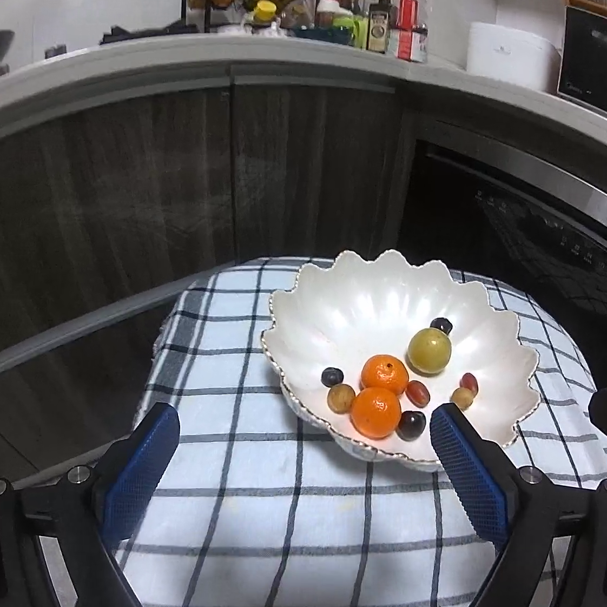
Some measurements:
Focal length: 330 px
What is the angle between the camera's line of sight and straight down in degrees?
approximately 51°
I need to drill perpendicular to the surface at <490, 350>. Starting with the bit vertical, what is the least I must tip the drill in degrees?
approximately 54°
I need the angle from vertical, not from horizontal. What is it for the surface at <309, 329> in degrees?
approximately 48°
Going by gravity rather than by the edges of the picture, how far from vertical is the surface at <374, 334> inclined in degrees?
approximately 87°
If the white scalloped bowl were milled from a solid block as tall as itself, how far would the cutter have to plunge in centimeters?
approximately 6.2 cm
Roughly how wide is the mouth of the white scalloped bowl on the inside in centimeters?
approximately 27.2 cm
